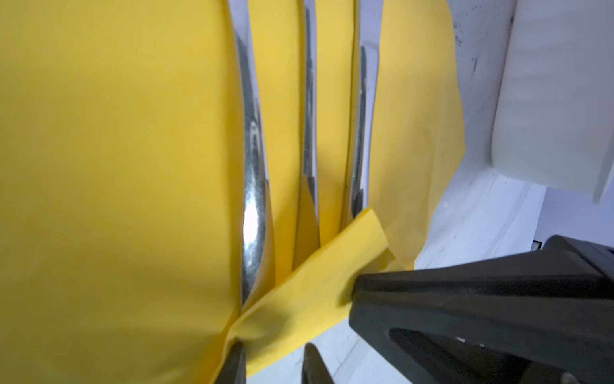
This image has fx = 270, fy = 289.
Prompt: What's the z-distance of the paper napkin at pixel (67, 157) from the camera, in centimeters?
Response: approx. 4.9 centimeters

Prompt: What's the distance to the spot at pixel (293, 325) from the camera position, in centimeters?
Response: approx. 10.1 centimeters

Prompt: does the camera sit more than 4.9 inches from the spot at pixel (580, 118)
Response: yes

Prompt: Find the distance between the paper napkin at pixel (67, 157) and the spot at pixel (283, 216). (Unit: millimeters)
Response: approx. 61 millimeters

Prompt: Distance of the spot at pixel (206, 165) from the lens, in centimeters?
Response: approx. 7.0 centimeters

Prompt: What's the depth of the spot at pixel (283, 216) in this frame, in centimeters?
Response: approx. 9.4 centimeters

